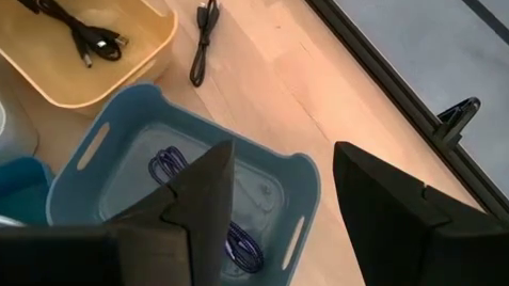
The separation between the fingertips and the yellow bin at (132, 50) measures 0.346 m.
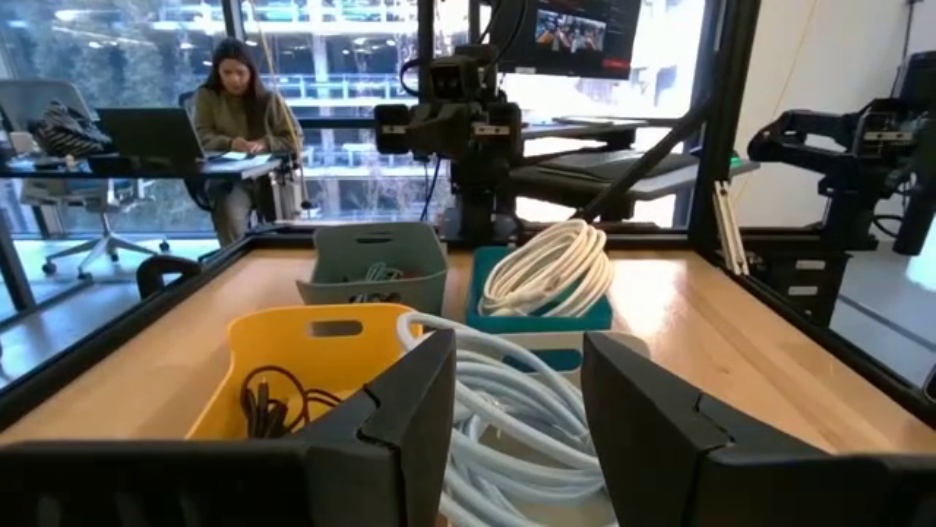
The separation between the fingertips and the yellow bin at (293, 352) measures 0.314 m.
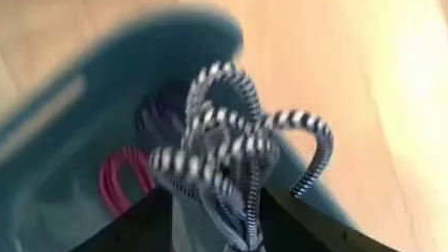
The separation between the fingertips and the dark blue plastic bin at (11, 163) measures 0.118 m.
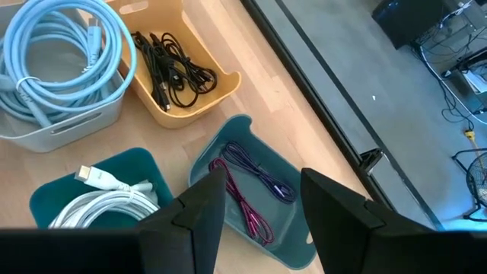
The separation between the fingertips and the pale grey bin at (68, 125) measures 0.291 m.
